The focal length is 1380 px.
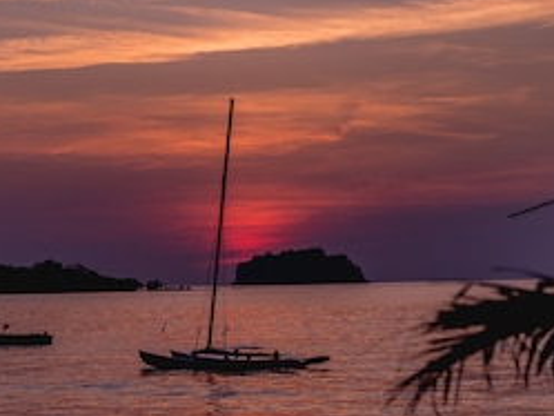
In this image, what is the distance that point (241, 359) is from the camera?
7708cm

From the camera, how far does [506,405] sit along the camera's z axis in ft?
188

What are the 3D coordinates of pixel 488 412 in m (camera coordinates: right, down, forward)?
(8.37, 8.11, 54.81)

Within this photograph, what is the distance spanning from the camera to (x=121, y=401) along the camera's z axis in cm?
6659

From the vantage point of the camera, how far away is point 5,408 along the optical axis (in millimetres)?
62022

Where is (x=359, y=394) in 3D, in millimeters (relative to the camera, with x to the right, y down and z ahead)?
(3928, 8921, 65968)

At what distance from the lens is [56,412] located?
60.5m

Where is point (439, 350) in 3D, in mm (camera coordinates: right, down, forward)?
(334, 293, 2842)

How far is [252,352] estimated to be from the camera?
261ft

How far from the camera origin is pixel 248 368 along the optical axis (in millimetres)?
74335

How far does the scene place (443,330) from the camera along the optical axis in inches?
108

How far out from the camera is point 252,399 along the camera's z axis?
65158 mm
